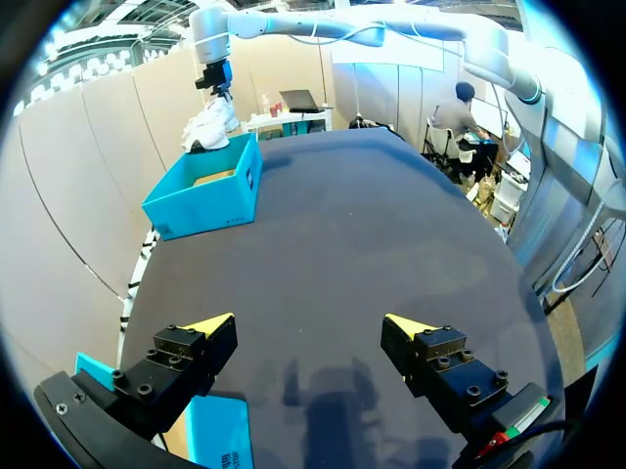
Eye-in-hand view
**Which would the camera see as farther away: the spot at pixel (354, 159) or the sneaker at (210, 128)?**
spot at pixel (354, 159)

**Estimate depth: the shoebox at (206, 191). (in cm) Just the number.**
42.6

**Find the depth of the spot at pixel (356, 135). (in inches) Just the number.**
35.7

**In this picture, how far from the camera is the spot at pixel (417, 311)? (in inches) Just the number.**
12.1

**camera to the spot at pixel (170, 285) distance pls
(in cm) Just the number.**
39.7

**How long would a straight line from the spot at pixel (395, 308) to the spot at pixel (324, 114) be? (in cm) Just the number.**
173.1

